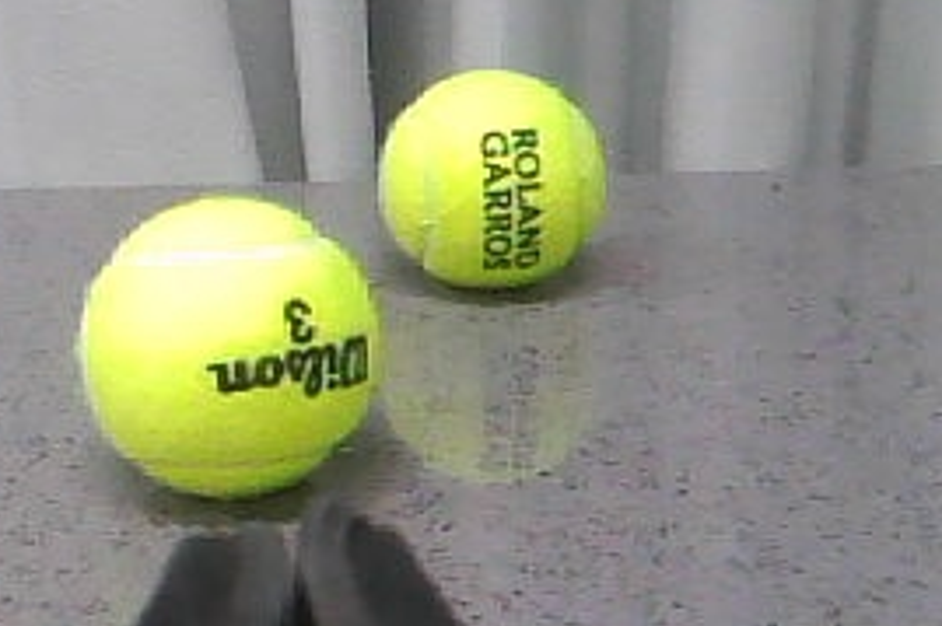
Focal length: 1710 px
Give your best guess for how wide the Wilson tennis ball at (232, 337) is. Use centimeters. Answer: 6.7 centimeters
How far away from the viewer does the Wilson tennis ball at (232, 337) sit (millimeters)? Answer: 363 millimeters
